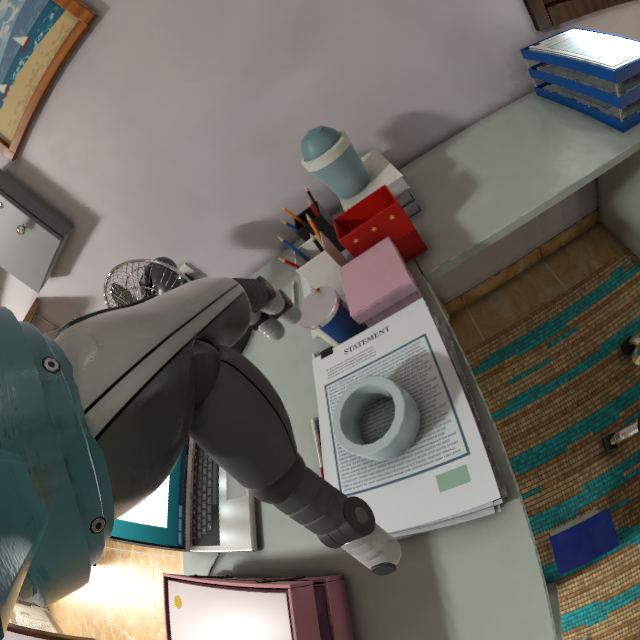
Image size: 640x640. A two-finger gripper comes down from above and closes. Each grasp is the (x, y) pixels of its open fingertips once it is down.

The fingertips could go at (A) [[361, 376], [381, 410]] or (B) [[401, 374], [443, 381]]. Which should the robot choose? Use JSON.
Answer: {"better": "A", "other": "misses"}

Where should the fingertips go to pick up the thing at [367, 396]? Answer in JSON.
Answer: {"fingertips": [[388, 403], [401, 379]]}

